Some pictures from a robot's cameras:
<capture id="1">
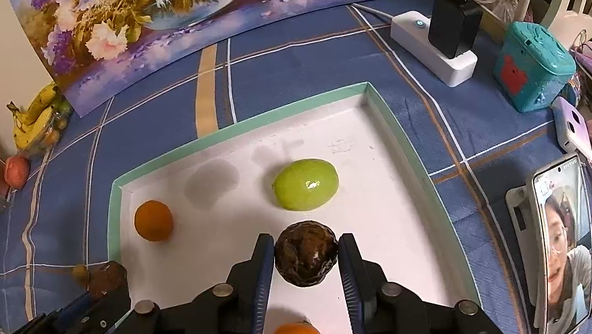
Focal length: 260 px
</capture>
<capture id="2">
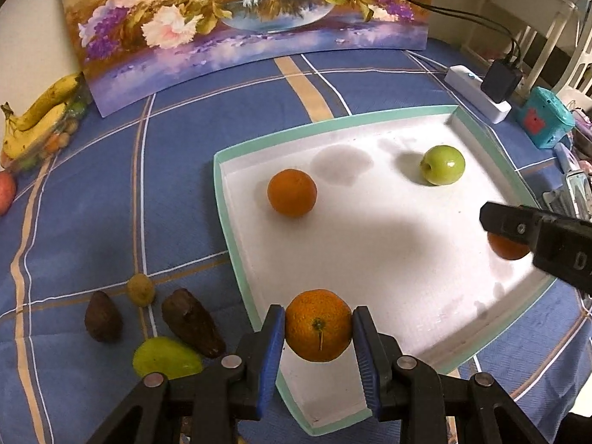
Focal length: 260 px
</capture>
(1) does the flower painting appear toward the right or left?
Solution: left
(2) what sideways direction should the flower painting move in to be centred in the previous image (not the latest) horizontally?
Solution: right
